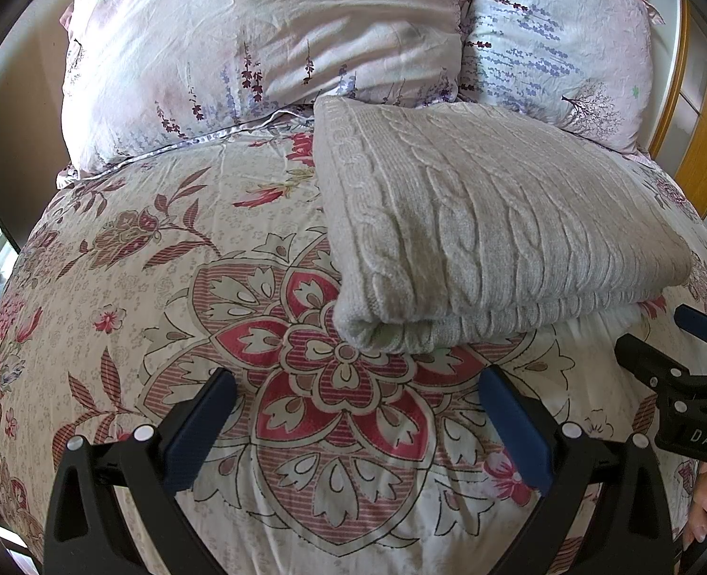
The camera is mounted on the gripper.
What's the range from the camera to the point at (308, 306), in millimetres?
131 mm

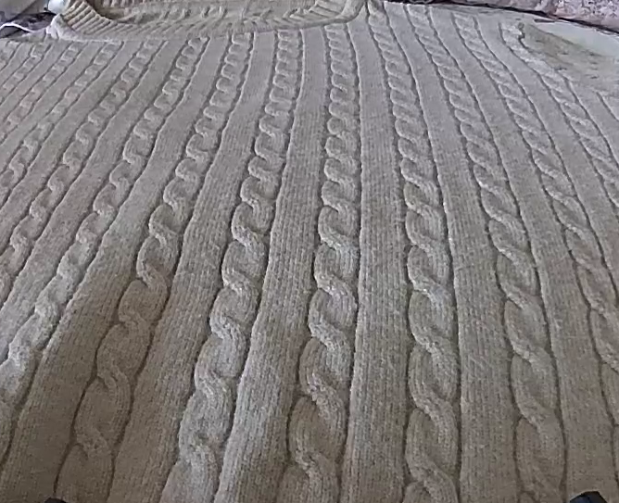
What's the range from the camera to the point at (333, 184), in millimetres?
191 mm

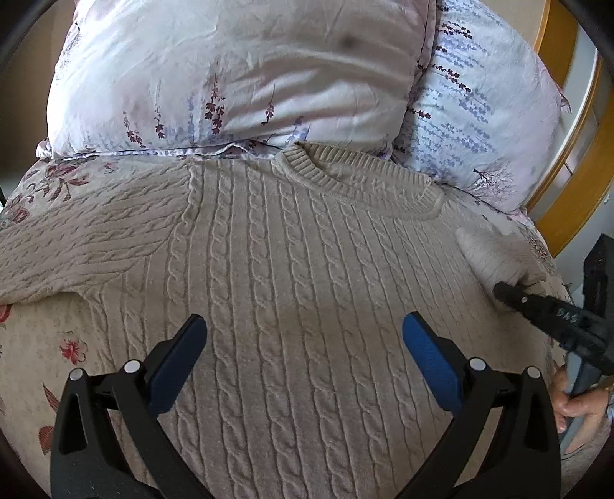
What's the range from the camera to the point at (397, 311), in millimetres?
165 mm

